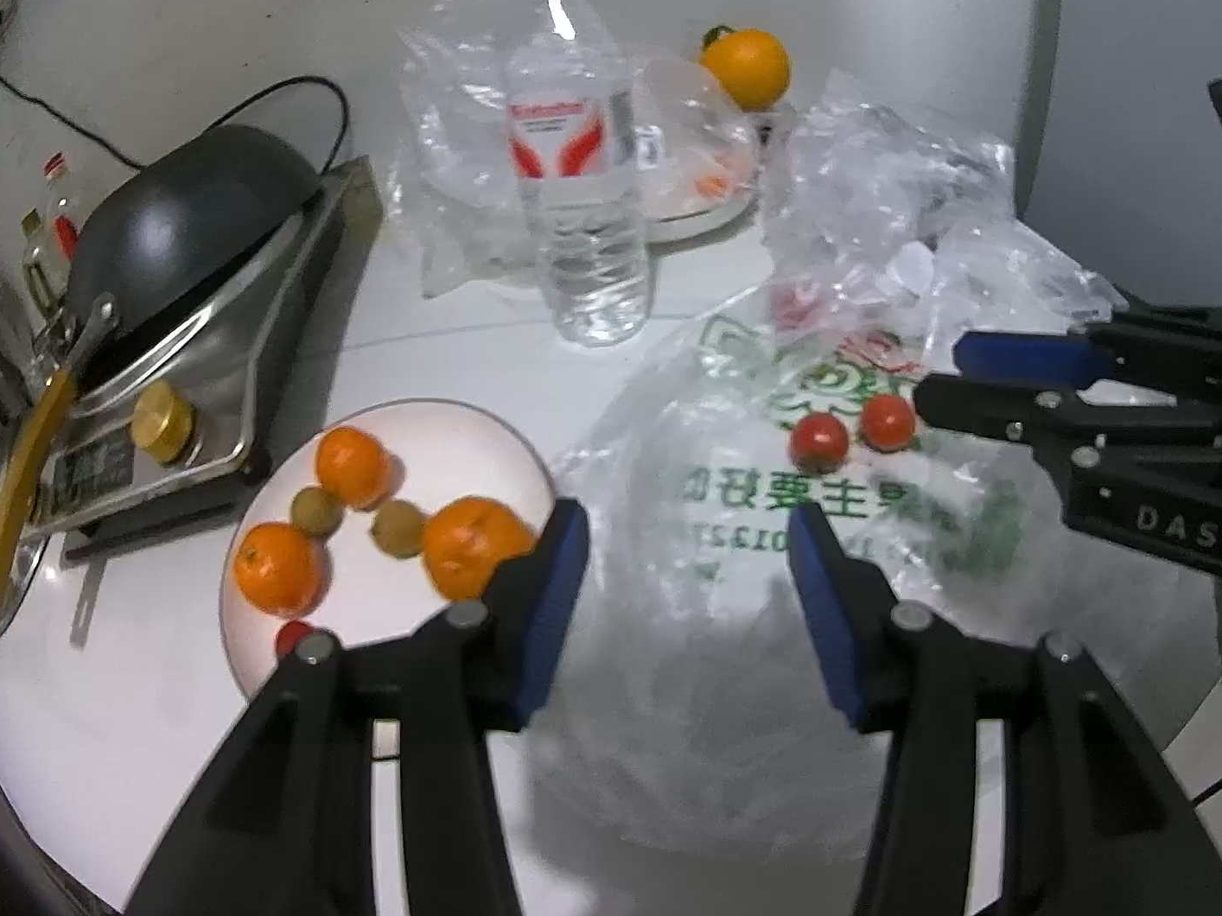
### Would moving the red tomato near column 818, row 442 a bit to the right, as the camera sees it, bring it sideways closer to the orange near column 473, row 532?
No

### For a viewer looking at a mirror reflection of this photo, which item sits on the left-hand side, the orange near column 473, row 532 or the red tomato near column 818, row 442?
The red tomato

